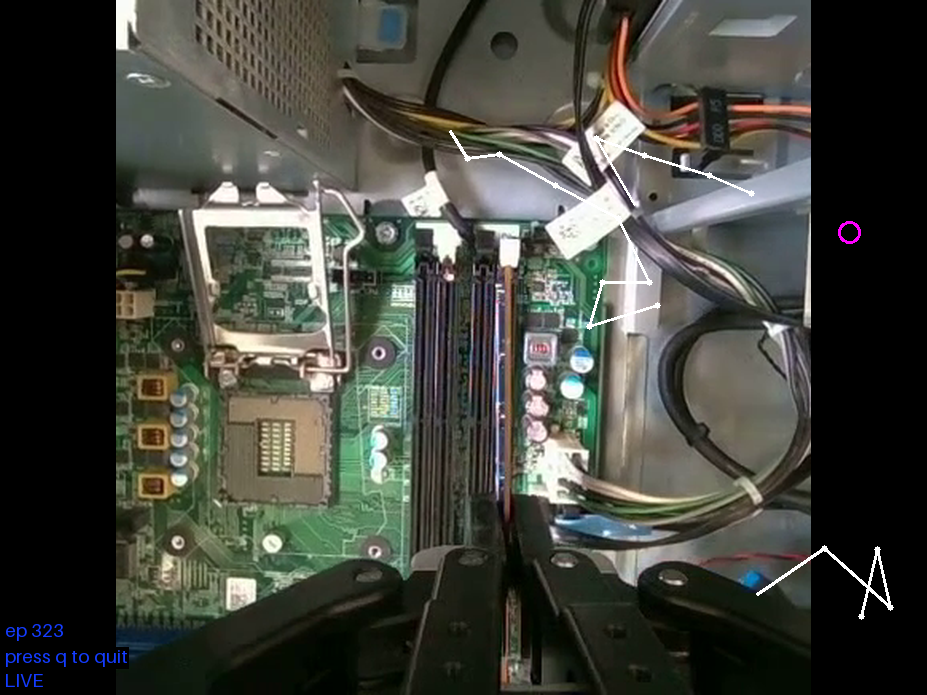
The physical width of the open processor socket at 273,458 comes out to 4.0 cm.
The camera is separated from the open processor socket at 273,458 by 23.5 cm.
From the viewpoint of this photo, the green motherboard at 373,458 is 23.1 cm away.
